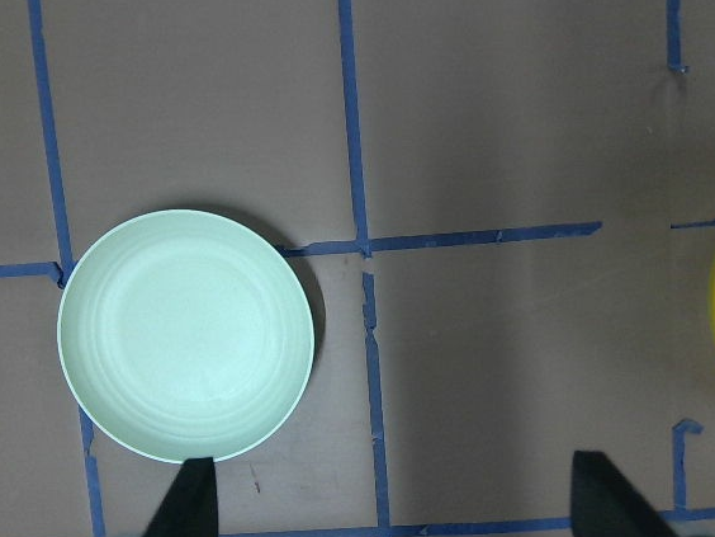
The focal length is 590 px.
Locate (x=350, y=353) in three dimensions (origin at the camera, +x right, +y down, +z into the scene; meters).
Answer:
(-0.006, 0.069, 0.476)

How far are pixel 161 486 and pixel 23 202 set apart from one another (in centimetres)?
26.0

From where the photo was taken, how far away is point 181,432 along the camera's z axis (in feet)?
1.552

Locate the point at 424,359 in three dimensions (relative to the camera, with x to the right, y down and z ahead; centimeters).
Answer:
(5.3, 7.3, 47.5)

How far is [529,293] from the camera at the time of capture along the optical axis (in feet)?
1.533

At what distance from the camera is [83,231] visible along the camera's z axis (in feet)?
1.538

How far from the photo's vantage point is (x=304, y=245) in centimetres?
46.7

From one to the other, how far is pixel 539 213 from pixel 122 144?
0.333m

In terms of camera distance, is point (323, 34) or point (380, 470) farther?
point (380, 470)

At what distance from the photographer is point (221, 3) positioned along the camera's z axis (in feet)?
1.473

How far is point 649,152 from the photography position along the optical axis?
45.3 centimetres

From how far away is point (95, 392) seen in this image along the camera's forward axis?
463 millimetres

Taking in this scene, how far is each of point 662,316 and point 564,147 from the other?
0.153m

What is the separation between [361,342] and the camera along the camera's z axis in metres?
0.475

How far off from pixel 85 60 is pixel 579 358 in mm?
456

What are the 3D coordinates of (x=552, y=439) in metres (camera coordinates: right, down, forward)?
(0.157, 0.138, 0.480)

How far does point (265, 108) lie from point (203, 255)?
125 millimetres

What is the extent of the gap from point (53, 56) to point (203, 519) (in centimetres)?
44.1

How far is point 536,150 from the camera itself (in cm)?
45.5
